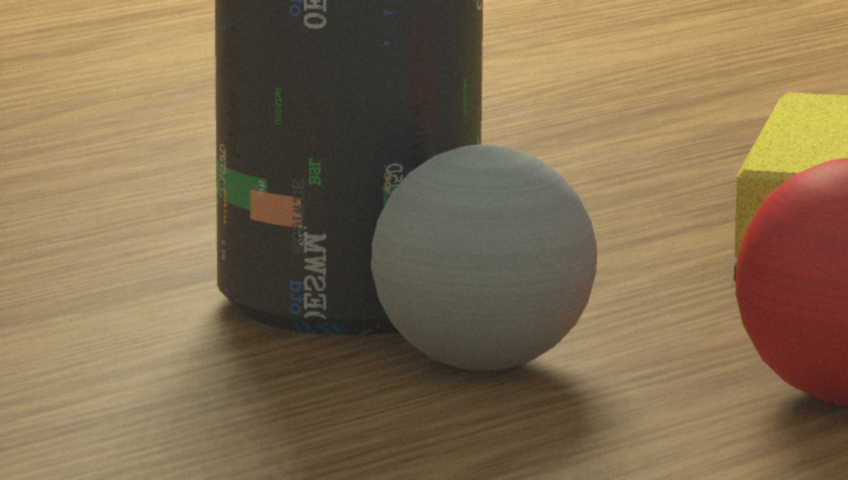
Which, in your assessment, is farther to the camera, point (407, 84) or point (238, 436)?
point (407, 84)

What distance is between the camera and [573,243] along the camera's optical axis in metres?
0.859

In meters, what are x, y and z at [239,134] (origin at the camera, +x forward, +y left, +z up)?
(0.904, 0.048, 0.027)

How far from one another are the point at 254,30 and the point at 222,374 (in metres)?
0.089

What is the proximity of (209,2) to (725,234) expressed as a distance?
384 mm

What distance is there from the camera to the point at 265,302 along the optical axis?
2.981ft

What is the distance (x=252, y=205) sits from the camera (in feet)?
2.969

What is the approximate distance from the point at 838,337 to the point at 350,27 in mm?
151

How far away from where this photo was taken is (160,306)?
3.067 ft

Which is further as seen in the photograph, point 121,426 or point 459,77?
point 459,77

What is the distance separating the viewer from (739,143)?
1123mm

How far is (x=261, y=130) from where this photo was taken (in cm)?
89.8

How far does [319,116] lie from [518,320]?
8.0cm

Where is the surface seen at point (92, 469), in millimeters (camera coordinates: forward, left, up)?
(803, 76, -53)

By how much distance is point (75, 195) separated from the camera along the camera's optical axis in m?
1.051

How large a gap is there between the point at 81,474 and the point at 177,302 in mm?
144

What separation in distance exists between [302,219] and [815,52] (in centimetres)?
40.9

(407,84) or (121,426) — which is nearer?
(121,426)

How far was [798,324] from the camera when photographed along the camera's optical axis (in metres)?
0.829

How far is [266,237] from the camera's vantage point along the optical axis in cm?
90.4

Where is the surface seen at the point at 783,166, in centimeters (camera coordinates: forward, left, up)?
(95.5, -9.9, 2.0)
